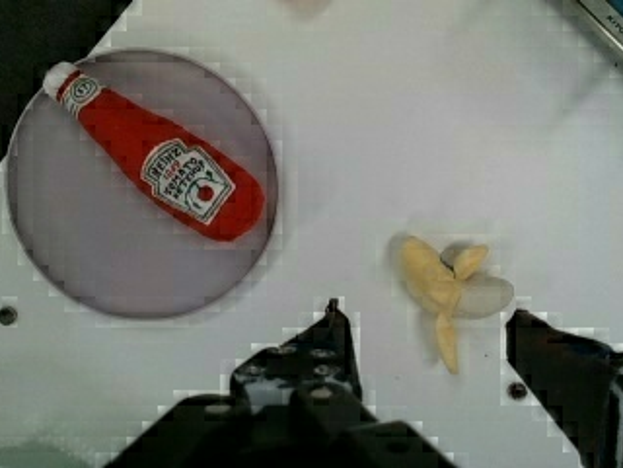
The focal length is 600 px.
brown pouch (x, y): Not found
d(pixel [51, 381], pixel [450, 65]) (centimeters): 47.2
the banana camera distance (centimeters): 55.3
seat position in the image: Seat not found
